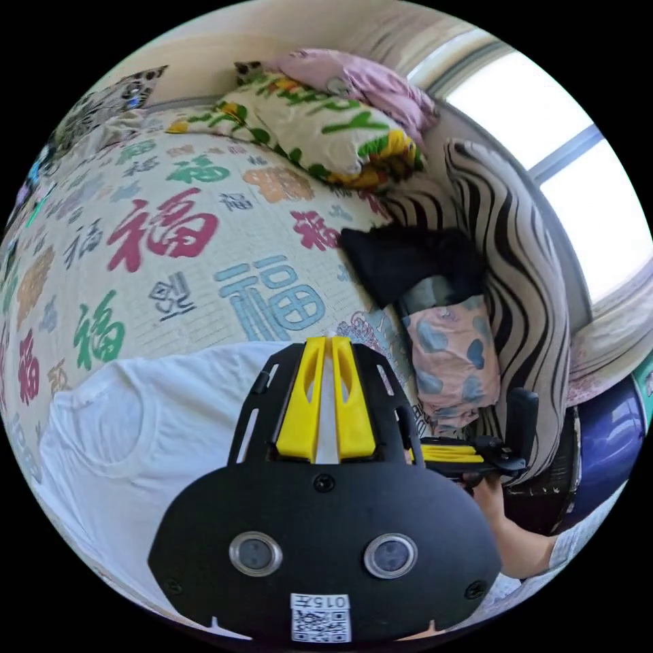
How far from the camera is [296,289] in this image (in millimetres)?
267

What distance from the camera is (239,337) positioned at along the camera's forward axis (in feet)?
0.684

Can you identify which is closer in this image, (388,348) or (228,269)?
(228,269)

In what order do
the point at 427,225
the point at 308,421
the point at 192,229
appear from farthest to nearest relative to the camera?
the point at 427,225, the point at 192,229, the point at 308,421

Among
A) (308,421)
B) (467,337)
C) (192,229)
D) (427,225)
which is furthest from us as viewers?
(427,225)

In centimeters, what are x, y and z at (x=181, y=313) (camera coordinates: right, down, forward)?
(-17.1, -2.3, 18.1)

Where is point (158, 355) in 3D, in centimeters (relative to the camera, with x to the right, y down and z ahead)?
(-18.5, 2.4, 15.6)

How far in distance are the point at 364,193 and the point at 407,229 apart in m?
0.238

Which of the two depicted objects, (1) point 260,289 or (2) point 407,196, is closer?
(1) point 260,289

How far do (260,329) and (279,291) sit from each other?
0.204 feet

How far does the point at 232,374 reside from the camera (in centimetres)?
19.2

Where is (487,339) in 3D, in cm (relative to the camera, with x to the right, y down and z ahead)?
(31.4, 1.1, 30.2)

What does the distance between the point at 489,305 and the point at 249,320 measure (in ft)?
1.515

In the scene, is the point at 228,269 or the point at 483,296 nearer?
the point at 228,269

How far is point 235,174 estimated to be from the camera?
293 mm

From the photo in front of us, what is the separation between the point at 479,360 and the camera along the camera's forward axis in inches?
11.35

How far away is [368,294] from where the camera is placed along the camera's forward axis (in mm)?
333

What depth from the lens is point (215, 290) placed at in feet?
0.689

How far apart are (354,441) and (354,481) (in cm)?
1.8

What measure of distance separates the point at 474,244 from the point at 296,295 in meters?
0.391

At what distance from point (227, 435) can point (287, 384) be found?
146mm

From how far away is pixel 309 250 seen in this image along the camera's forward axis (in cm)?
30.6

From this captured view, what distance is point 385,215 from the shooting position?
0.506 meters
